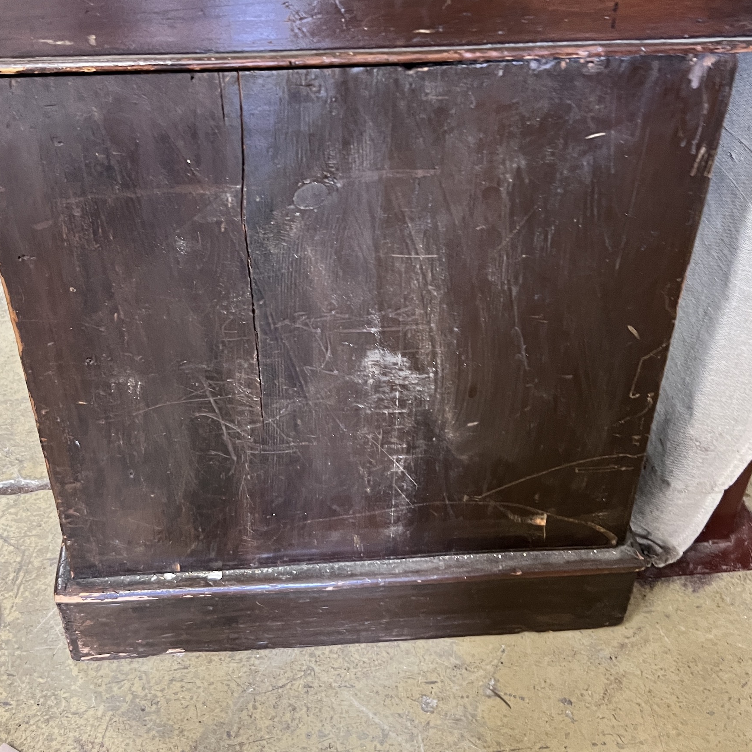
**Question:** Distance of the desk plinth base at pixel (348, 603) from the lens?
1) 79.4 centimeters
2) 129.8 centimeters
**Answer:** 2)

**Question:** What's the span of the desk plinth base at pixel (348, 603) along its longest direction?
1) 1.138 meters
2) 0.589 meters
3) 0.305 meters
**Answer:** 2)

